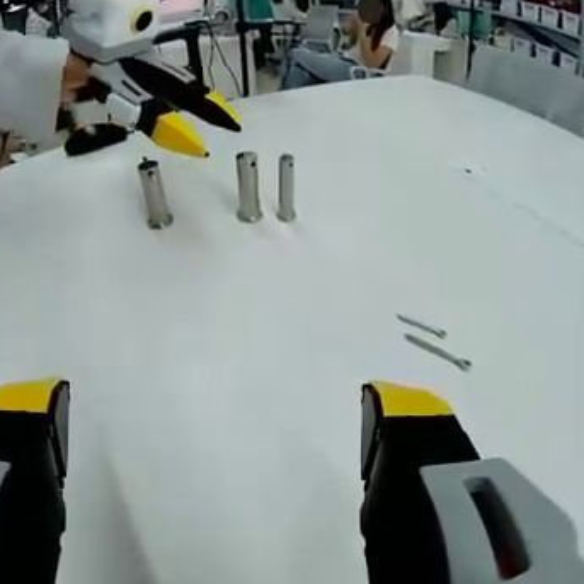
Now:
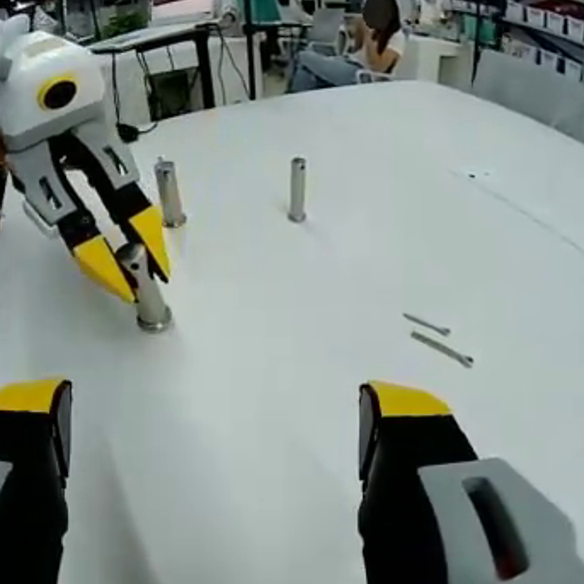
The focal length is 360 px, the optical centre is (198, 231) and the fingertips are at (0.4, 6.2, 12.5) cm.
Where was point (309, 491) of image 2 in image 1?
[307, 492]
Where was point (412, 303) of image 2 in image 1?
[405, 304]
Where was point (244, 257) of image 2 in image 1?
[232, 258]
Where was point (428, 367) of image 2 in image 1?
[422, 369]
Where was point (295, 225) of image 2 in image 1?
[284, 224]
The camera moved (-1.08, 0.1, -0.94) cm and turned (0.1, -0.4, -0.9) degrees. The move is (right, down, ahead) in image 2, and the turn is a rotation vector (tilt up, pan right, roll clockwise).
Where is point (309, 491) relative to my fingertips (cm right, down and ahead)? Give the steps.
Match in image 1: (307, 492)
Lens distortion: too large to triangulate
Depth ≈ 14.2 cm
Right of the camera ≈ 5.7 cm
Down from the camera ≈ 13.3 cm
From the fingertips = (right, down, depth) - fingertips = (5.7, 13.3, 14.2) - (0.4, 6.2, 12.5) = (5.3, 7.1, 1.7) cm
Would the fingertips close on that exact spot? no
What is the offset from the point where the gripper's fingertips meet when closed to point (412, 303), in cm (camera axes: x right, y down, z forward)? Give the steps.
Match in image 1: (405, 304)
Lens distortion: too large to triangulate
Depth ≈ 23.6 cm
Right of the camera ≈ 16.4 cm
Down from the camera ≈ 5.6 cm
From the fingertips = (right, down, depth) - fingertips = (16.4, 5.6, 23.6) - (0.4, 6.2, 12.5) = (16.0, -0.6, 11.1) cm
Would the fingertips close on that exact spot? no
